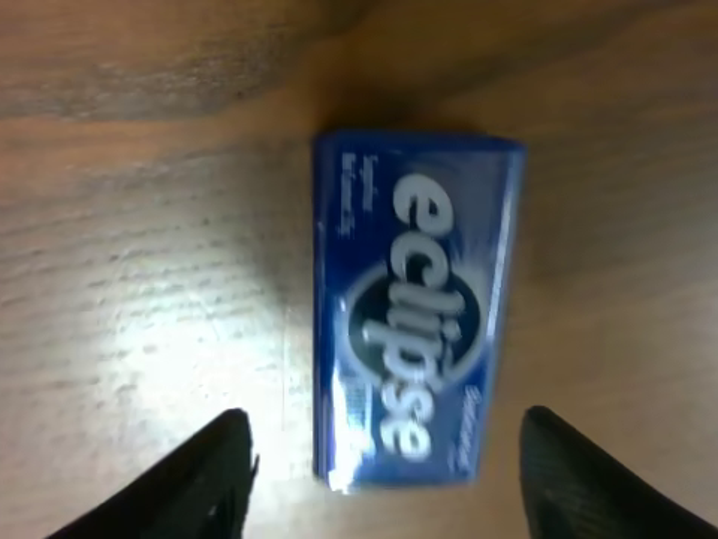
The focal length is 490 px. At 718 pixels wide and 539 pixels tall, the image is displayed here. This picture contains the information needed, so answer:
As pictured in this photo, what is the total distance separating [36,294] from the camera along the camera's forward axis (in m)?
0.114

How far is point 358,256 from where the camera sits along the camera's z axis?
9.4 centimetres

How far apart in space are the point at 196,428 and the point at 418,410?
0.062 metres

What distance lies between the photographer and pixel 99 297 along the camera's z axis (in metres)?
0.115

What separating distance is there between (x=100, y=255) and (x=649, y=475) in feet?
0.541

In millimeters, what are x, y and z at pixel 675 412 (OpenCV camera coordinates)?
(92, 41, 136)

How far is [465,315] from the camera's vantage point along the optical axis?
0.322 ft

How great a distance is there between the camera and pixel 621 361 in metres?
0.129

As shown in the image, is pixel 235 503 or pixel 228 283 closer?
pixel 235 503

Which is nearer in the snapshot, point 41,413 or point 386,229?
point 386,229

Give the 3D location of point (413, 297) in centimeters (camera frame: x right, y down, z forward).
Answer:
(1.1, 0.6, 9.7)

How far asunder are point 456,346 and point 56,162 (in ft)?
0.303

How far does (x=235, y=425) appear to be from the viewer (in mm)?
87

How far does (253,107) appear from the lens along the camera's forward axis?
0.333 ft

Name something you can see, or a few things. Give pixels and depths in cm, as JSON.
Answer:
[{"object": "gum pack", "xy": [415, 306], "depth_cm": 9.7}]

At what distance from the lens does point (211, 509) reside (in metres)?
0.076

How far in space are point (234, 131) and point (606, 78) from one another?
0.265 feet
